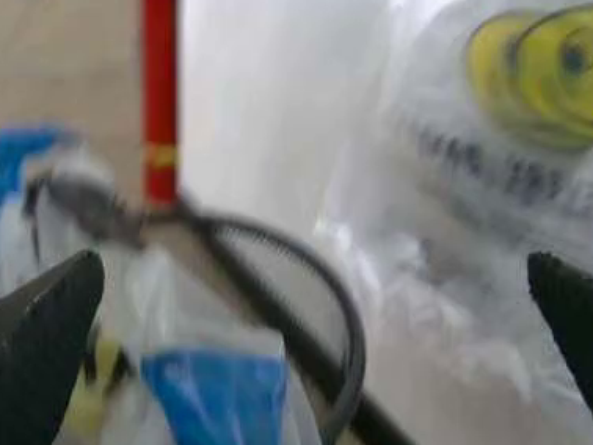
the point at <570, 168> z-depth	0.329m.
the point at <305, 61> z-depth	0.625m.
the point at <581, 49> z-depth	0.327m.
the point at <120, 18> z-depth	2.142m.
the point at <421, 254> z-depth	0.409m.
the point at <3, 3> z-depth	1.847m.
